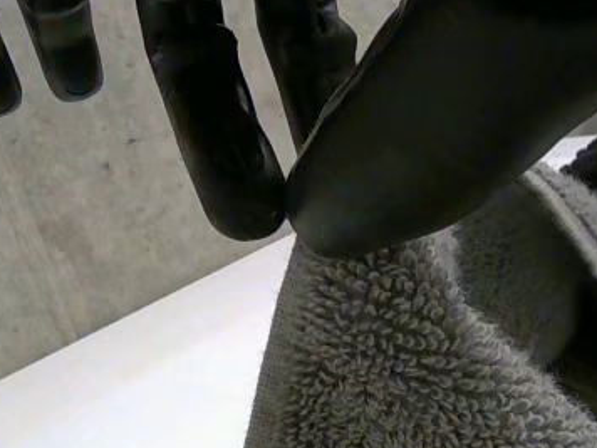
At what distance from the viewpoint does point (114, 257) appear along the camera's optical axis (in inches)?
26.84

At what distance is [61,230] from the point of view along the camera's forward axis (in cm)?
64.6

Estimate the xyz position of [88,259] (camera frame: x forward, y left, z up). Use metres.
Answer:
(0.663, 0.215, -0.036)

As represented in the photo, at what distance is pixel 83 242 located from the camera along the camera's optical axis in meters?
0.660

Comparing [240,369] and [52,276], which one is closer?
[240,369]

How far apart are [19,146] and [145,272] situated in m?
0.180

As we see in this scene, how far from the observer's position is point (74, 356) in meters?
0.601

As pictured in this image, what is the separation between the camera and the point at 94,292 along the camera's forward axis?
26.24 inches

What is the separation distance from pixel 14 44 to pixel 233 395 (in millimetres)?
407

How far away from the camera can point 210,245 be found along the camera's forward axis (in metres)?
0.755

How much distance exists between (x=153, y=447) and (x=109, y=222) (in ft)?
1.110

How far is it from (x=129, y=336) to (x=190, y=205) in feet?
0.597

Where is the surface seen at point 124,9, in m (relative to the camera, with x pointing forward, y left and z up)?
(0.689, 0.179, 0.219)

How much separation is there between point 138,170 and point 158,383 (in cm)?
28.8

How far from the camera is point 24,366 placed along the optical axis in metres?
0.620

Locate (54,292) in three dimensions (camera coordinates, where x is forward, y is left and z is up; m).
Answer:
(0.640, 0.242, -0.068)

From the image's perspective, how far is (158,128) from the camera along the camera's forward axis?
2.340 ft

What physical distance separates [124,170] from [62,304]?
15.3 cm

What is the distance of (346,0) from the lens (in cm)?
88.4
